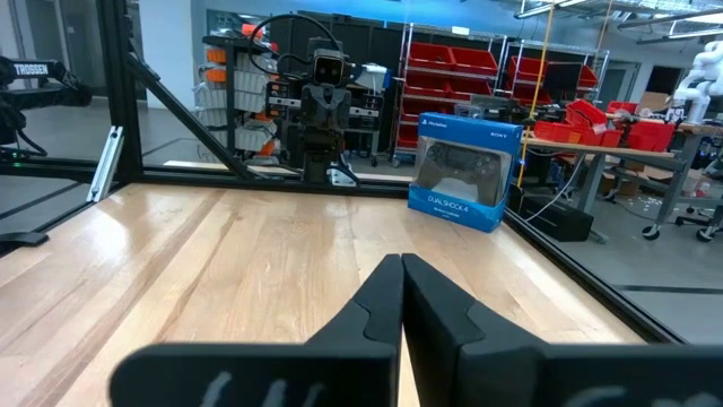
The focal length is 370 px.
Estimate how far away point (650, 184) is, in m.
3.427
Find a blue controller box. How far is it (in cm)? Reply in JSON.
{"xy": [468, 147], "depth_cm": 62.3}
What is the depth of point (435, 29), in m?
3.732
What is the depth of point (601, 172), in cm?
276.8
